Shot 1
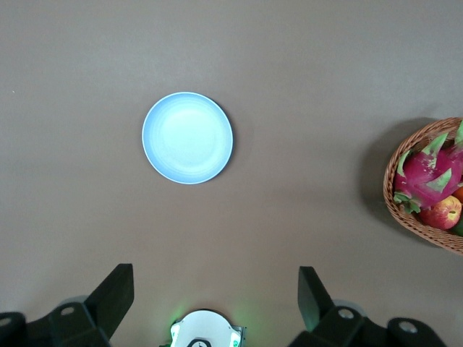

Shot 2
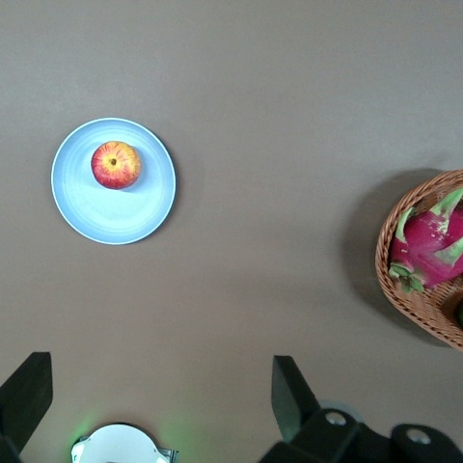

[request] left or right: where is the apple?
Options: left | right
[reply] left
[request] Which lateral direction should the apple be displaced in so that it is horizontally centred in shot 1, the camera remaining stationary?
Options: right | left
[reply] left
